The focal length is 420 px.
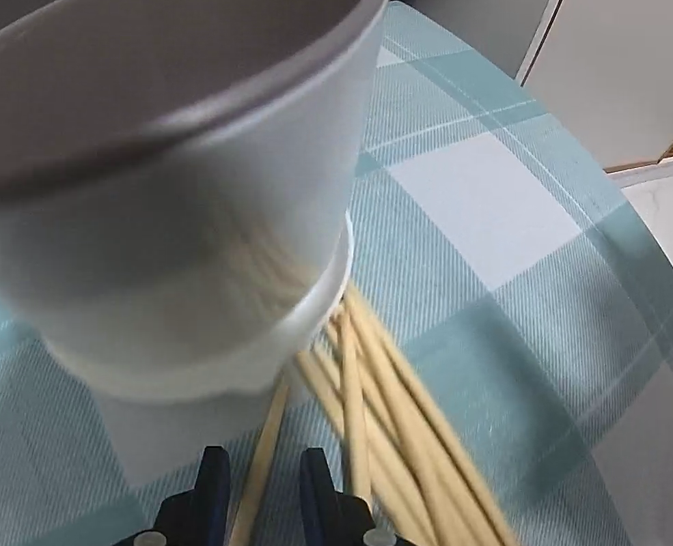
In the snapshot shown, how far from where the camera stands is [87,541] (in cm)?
9.4

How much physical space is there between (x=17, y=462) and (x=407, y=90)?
264 millimetres

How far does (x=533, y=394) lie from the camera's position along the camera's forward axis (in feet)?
0.43

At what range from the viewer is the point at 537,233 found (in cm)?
17.0

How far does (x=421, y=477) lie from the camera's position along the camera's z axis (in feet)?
0.36

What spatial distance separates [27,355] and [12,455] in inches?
1.67

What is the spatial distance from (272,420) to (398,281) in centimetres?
6.5

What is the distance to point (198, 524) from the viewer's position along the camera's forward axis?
0.07 meters

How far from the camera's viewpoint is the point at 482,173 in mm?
194

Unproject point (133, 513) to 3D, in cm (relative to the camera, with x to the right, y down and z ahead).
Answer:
(-6.1, 7.2, 10.2)

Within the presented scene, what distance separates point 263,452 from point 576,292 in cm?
13.7

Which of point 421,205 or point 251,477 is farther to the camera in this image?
point 421,205

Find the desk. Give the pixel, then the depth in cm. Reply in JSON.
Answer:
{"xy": [502, 222], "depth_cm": 17.1}

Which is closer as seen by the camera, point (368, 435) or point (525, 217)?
point (368, 435)

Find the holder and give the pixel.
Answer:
[126, 168]

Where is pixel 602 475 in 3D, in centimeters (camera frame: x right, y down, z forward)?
(10.4, 6.6, 12.1)

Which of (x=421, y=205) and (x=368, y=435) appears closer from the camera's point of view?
(x=368, y=435)

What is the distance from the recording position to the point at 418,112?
0.22m

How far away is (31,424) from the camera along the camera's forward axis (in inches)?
4.73
